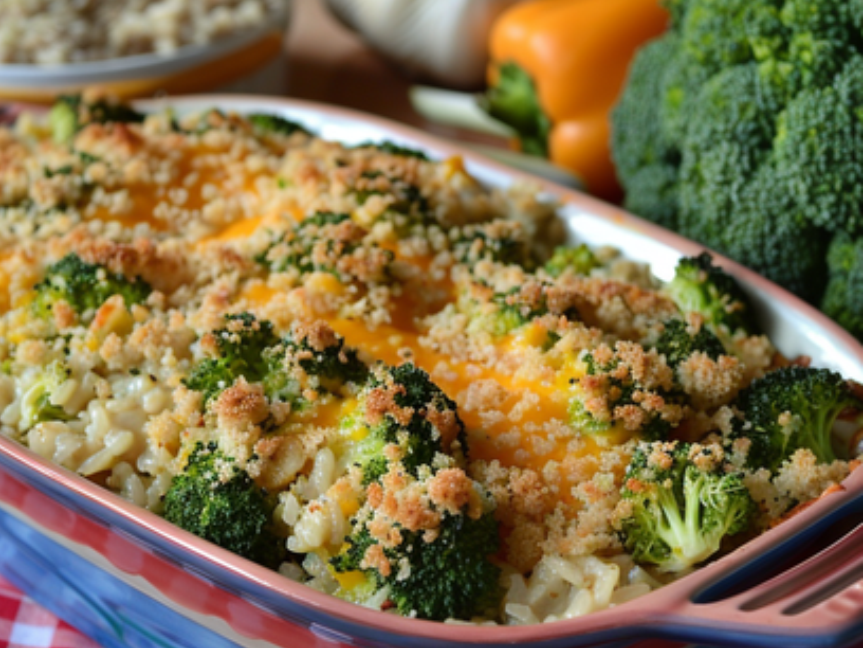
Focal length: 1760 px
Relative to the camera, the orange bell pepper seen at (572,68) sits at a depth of 28 in.
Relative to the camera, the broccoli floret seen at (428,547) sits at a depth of 17 in.
